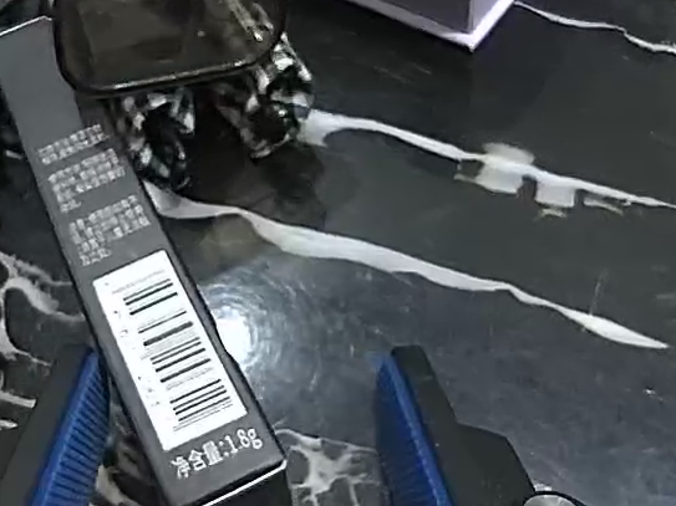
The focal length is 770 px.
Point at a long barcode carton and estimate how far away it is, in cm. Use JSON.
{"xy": [184, 394], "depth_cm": 10.7}
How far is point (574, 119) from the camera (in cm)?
15.9
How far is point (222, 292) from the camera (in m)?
0.147
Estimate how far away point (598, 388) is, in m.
0.121
